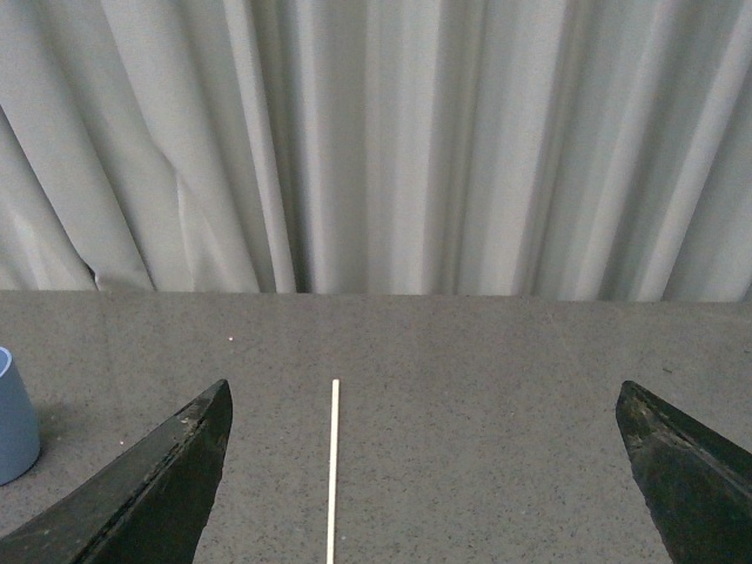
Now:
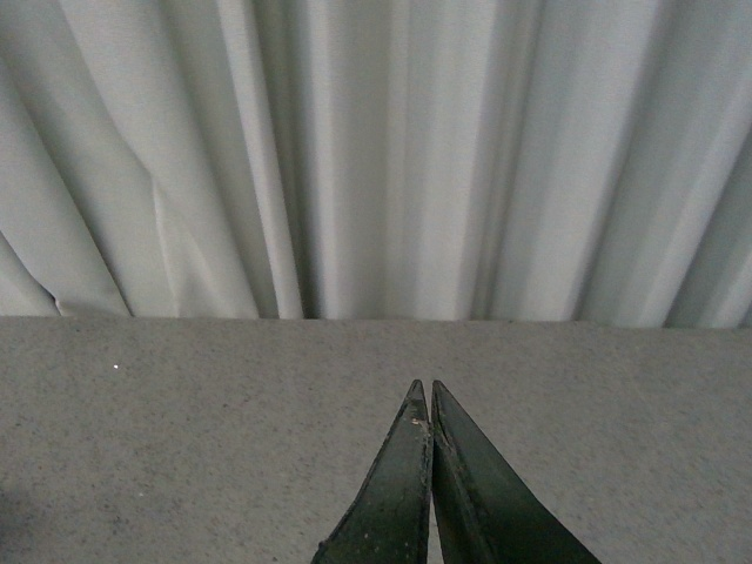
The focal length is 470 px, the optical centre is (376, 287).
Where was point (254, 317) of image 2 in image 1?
[256, 292]
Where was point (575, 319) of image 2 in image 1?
[523, 294]
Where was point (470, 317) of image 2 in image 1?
[436, 292]
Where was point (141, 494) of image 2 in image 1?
[167, 408]
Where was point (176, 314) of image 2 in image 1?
[192, 289]
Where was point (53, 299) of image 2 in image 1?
[93, 274]
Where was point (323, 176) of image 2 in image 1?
[311, 173]
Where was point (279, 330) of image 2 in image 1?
[276, 301]
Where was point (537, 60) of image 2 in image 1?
[479, 82]
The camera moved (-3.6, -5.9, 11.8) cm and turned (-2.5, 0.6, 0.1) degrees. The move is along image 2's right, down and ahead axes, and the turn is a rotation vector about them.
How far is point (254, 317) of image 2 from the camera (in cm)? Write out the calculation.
Match in image 1: (256, 292)
Lens distortion: small
With the camera's turn undone = (256, 292) rotated by (2.5, -0.6, -0.1) degrees = (251, 272)
Parallax in y = 272 - 317 = -45 px
Pixels from centre = 272 - 287 = -15 px
Depth = (focal length * move down - pixels from centre * move ahead) / parallax = (470 * (-5.9) - (-15) * 11.8) / (-45) = (-2773 - (-177)) / (-45) = -2596 / (-45) = 57.7 cm
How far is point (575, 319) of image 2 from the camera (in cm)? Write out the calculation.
Match in image 1: (523, 294)
Lens distortion: small
With the camera's turn undone = (523, 294) rotated by (2.5, -0.6, -0.1) degrees = (518, 273)
Parallax in x = 518 - 575 = -57 px
Pixels from centre = 518 - 376 = 142 px
Depth = (focal length * move right - pixels from centre * move ahead) / parallax = (470 * (-3.6) - 142 * 11.8) / (-57) = (-1692 - 1675.6) / (-57) = -3367.6 / (-57) = 59.1 cm
